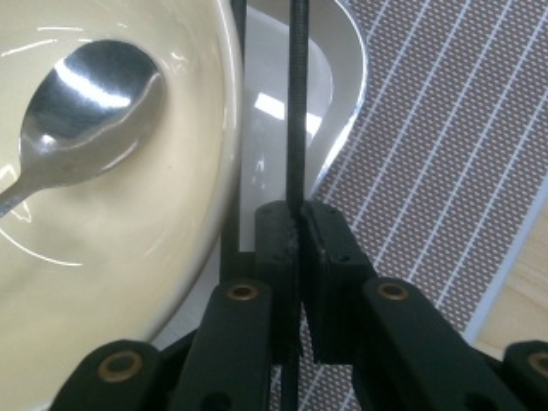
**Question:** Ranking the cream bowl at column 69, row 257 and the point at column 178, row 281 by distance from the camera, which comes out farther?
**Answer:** cream bowl at column 69, row 257

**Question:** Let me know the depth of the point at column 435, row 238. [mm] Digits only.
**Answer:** 136

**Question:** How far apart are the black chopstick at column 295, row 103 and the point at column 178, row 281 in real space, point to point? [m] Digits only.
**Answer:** 0.052

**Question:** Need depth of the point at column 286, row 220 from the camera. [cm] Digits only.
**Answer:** 9.2

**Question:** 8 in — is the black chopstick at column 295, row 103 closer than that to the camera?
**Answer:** yep

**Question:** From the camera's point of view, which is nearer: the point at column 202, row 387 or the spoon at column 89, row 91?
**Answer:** point at column 202, row 387

